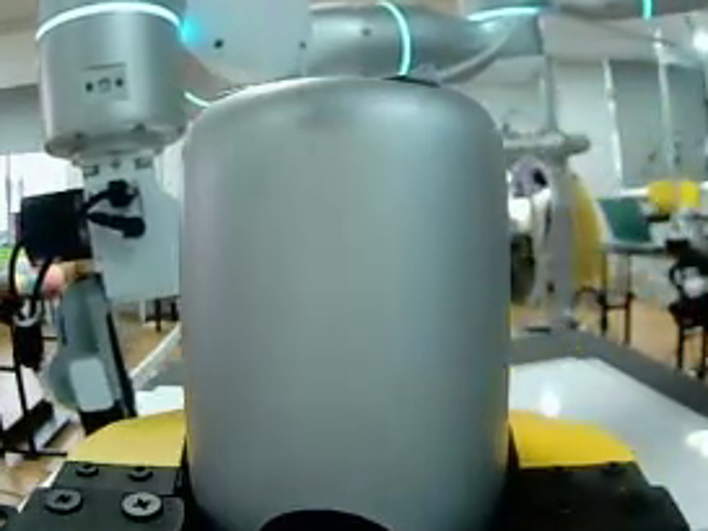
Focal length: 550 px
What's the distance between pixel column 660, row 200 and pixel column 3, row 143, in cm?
613.8 centimeters.
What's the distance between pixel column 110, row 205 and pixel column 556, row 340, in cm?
70.1 centimeters.
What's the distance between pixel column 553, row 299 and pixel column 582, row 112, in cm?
313.9 centimeters.
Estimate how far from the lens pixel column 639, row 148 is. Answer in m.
4.616 meters.
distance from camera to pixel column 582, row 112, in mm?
4684 millimeters.
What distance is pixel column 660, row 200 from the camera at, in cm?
416.5 centimeters.
